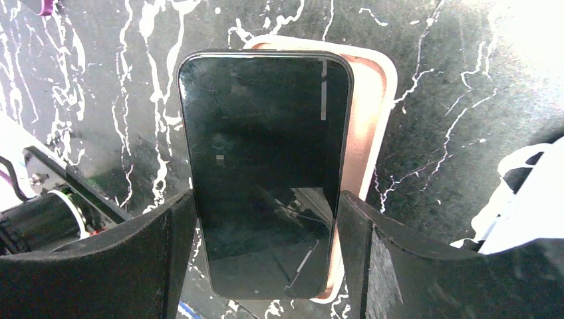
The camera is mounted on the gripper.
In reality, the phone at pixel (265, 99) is 69 millimeters wide.
